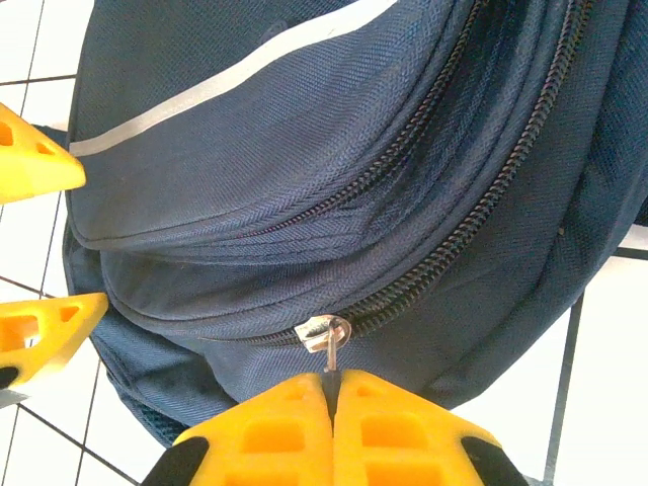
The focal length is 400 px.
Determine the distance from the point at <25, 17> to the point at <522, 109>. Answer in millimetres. Approx. 531 millimetres
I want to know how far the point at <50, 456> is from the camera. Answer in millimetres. Approx. 322 millimetres
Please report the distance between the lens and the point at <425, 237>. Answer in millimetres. Approx. 103 millimetres
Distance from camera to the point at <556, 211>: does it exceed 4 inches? Yes
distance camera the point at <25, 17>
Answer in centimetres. Approx. 42.2 centimetres
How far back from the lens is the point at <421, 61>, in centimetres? Approx. 8.8 centimetres
